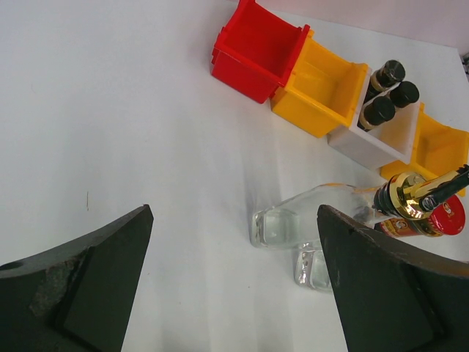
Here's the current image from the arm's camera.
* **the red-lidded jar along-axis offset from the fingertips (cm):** 11
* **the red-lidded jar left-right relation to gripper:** right
